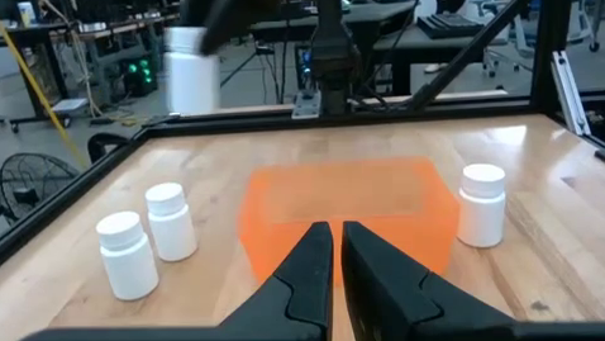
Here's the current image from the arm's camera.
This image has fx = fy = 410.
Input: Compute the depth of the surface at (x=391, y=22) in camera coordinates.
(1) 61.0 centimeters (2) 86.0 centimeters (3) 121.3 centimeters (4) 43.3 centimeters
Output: 3
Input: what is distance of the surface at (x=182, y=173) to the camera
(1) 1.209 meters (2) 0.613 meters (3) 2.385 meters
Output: 2
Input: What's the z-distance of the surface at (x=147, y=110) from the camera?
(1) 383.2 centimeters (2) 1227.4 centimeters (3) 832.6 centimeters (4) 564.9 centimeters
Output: 1
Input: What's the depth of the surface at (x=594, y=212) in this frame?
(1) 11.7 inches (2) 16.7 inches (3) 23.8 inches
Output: 2
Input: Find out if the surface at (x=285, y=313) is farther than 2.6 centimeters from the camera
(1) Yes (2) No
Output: 1
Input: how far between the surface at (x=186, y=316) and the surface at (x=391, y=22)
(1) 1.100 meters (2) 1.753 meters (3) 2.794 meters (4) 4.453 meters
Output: 1
